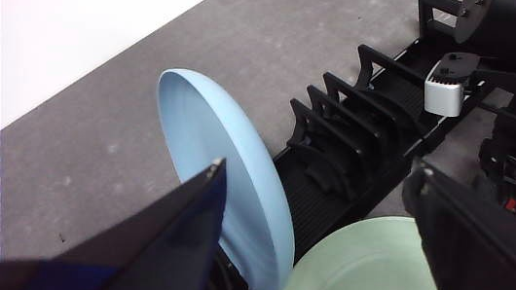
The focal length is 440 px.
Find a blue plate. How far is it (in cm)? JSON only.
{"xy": [206, 126], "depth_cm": 40.8}
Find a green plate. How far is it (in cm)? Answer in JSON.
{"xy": [366, 269], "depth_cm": 39.1}
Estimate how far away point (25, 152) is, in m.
0.630
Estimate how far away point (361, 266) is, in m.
0.392
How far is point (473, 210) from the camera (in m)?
0.095
